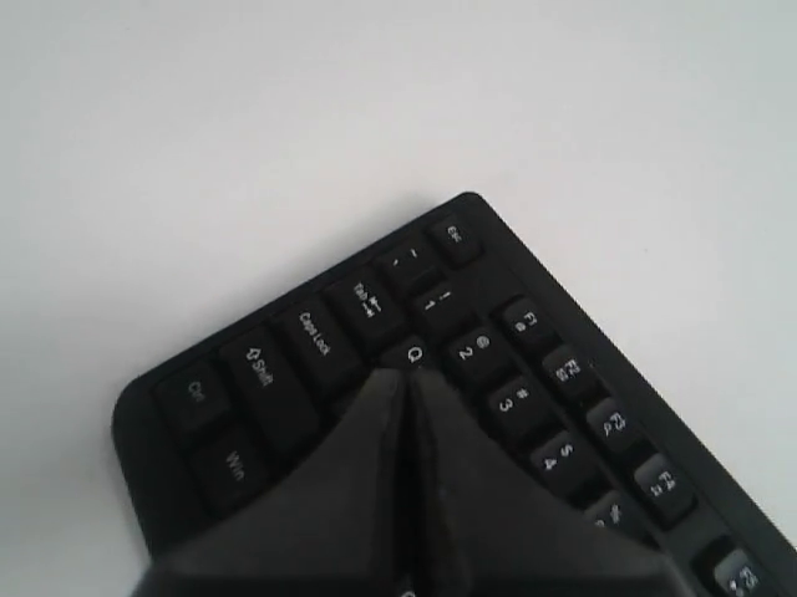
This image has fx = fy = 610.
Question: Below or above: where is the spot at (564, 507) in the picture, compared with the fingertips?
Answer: In the picture, the spot at (564, 507) is below the fingertips.

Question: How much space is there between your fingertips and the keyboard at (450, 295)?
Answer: Right now, the keyboard is 8.1 centimeters from the gripper tips.

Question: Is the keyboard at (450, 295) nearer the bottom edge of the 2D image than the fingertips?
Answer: No.

